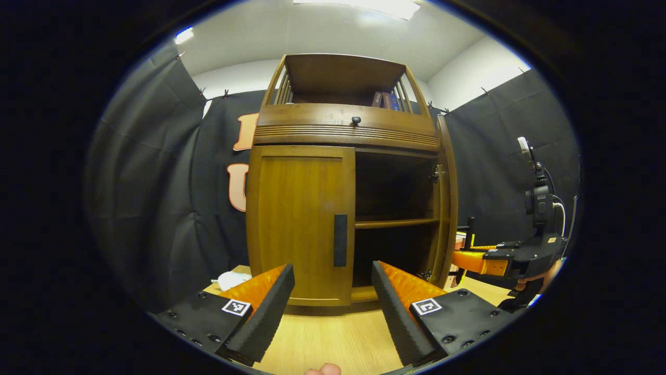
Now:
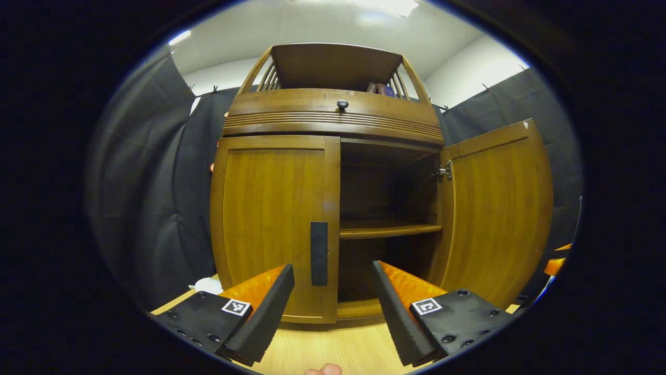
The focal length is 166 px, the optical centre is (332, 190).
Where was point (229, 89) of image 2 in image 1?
[240, 93]
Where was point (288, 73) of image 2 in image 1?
[300, 81]
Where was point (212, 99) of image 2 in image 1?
[224, 103]
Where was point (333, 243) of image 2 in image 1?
[350, 232]
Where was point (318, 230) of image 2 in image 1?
[340, 221]
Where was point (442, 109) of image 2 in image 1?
[443, 112]
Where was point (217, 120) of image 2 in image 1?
[231, 123]
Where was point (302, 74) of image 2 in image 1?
[314, 84]
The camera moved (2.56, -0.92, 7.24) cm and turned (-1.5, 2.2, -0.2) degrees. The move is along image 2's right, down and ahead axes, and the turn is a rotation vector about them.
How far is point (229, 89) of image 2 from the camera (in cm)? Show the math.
In image 1: (240, 93)
Lens distortion: too large to triangulate
Depth: about 78.6 cm
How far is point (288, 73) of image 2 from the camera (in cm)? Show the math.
In image 1: (300, 81)
Lens distortion: too large to triangulate
Depth: about 61.6 cm
